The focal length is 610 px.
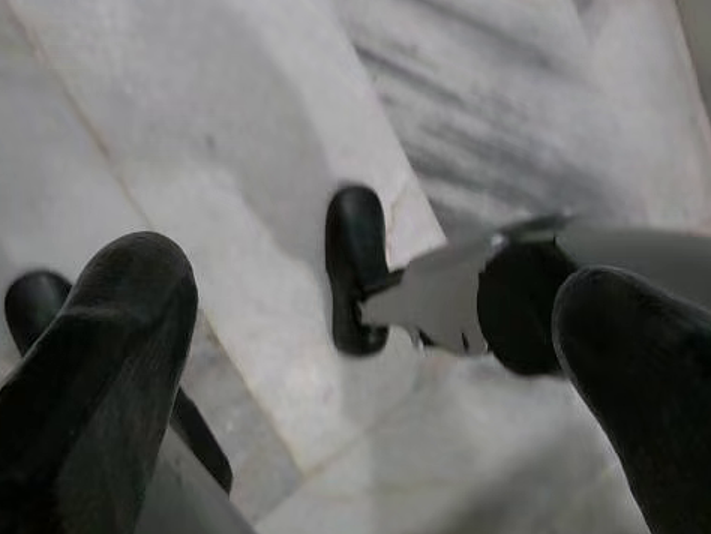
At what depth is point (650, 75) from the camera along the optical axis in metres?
0.842

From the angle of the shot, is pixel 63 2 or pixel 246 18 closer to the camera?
pixel 63 2

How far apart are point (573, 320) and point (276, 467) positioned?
24.23 inches

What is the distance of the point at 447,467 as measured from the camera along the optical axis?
0.763 meters

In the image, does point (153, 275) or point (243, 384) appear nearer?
point (153, 275)

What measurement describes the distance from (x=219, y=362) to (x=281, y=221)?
0.160 meters

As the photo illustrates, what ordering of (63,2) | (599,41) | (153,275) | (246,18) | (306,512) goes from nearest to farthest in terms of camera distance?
(153,275) → (63,2) → (246,18) → (306,512) → (599,41)

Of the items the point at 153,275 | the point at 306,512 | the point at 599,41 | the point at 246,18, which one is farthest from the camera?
the point at 599,41

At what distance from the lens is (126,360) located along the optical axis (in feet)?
0.230

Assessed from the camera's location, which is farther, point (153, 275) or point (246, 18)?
point (246, 18)

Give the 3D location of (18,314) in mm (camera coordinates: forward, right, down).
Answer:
(534, -300, 42)

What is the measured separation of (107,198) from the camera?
0.571 m

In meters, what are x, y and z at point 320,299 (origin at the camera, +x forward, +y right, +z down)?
(0.669, -0.038, 0.036)

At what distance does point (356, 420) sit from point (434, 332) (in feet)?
0.896

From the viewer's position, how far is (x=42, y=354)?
0.066 m

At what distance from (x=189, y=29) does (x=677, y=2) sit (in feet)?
2.203

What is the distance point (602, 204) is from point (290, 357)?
0.472 meters

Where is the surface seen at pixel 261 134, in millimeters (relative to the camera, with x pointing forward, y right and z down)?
(626, -97, -137)

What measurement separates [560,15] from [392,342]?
1.516ft

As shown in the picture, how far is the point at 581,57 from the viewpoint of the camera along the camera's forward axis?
0.786 m

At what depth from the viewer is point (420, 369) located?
0.729m

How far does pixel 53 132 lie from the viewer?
0.546 metres

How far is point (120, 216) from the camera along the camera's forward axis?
22.73 inches
